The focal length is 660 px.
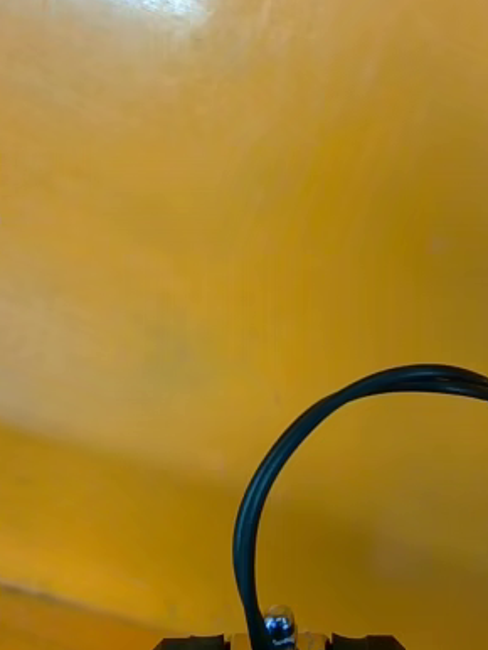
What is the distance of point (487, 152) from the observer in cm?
13.5

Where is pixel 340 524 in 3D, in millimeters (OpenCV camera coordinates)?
(25, 52, 171)

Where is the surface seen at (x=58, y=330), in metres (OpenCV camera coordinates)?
(-0.044, 0.001, 0.158)

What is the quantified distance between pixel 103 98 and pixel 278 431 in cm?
8.5

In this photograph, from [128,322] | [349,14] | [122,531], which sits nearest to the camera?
[349,14]

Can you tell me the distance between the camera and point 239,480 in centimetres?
16.9

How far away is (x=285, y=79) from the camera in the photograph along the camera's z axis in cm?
13.4

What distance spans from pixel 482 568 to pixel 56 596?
11.9 cm

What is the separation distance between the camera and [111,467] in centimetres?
17.1

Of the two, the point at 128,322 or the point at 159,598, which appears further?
the point at 159,598

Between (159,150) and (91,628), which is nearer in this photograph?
(159,150)

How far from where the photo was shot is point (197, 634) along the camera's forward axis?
188mm

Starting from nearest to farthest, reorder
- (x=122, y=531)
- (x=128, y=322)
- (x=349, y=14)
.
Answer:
(x=349, y=14) → (x=128, y=322) → (x=122, y=531)

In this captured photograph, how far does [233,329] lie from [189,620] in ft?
0.297

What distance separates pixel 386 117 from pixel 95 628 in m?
0.154

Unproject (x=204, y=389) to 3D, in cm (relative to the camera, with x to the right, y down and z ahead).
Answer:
(-0.9, 1.6, 16.0)

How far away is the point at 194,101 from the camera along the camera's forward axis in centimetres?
13.7

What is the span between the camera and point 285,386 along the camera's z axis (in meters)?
0.158

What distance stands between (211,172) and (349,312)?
4.3 centimetres

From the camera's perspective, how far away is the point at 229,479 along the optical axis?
0.554ft

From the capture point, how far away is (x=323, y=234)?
5.67 inches

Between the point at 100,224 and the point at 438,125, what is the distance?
0.075 meters

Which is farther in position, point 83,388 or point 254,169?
point 83,388
